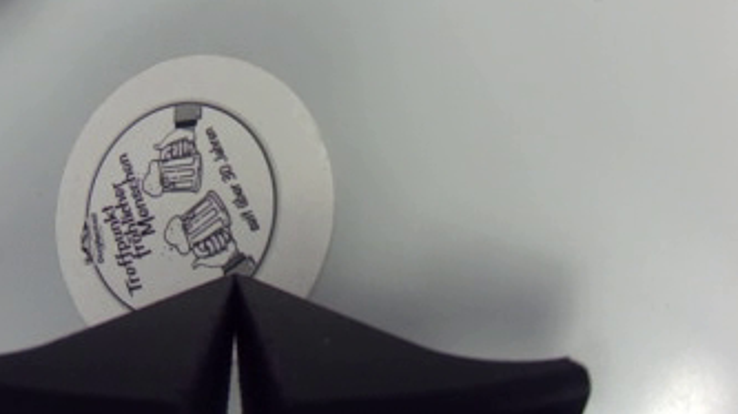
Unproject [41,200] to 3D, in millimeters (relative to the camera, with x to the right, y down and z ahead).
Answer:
(-119, 0, 157)

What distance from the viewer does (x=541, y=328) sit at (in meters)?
0.121

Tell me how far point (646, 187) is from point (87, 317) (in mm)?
173

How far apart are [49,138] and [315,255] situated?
0.374ft

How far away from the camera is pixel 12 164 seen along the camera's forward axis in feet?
0.536

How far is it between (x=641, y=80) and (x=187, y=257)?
5.56 inches

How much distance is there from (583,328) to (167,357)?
0.325 feet

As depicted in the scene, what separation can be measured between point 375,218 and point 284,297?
3.6cm

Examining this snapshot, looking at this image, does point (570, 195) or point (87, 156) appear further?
point (87, 156)

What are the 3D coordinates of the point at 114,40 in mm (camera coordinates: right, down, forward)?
(-92, -61, 161)

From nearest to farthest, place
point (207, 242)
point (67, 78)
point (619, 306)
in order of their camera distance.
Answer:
point (619, 306) < point (207, 242) < point (67, 78)

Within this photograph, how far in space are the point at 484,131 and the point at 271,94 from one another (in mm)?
63

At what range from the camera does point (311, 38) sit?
14.5cm

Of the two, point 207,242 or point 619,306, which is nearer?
point 619,306

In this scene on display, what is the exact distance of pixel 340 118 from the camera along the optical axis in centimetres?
14.0

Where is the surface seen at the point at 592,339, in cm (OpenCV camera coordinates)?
(5.9, 3.4, 11.8)

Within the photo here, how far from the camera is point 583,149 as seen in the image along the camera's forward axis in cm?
12.6

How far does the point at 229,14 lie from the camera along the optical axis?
15.2 centimetres

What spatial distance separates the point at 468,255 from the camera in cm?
12.8

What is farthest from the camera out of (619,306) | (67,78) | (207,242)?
(67,78)

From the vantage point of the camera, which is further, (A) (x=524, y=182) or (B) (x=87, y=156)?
(B) (x=87, y=156)

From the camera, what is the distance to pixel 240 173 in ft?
0.468

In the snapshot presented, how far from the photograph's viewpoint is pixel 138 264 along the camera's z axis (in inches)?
5.69
